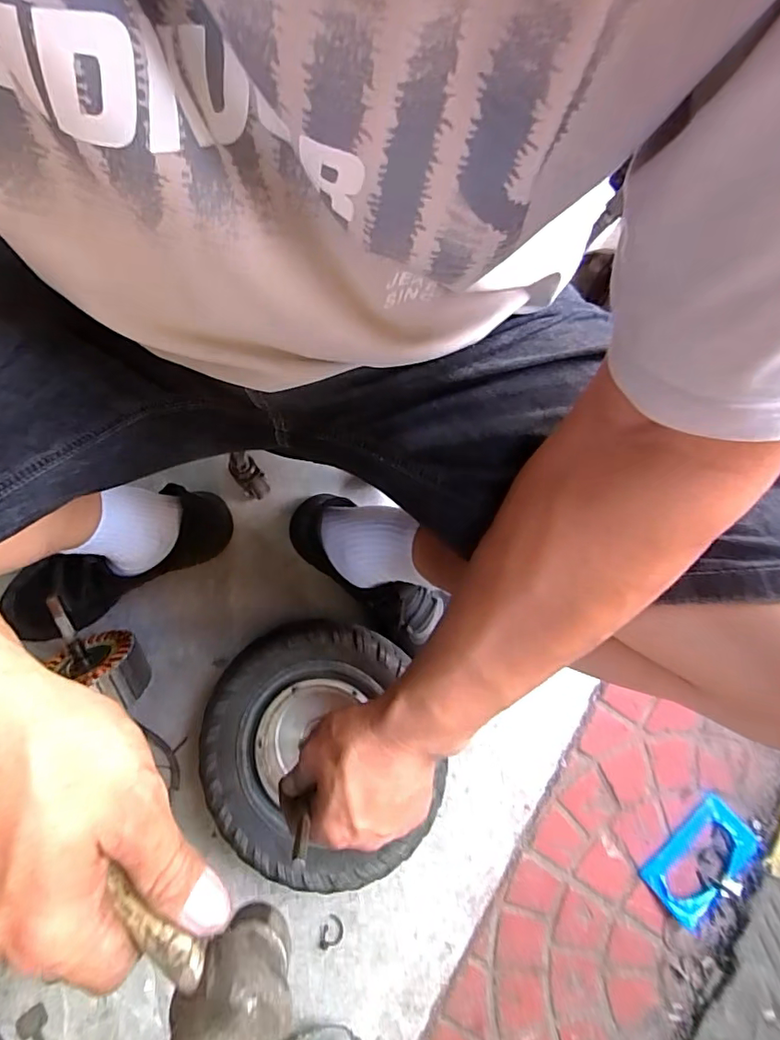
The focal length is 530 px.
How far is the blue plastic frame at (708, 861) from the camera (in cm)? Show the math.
Endpoints: (746, 821), (665, 911)
Actual size ≈ 13.8 cm
Size in pixels = √((746 - 665)² + (911 - 821)²) = 121 px
Depth = focal length · actual size / size in pixels = 530 · 13.8 / 121 = 60.4 cm
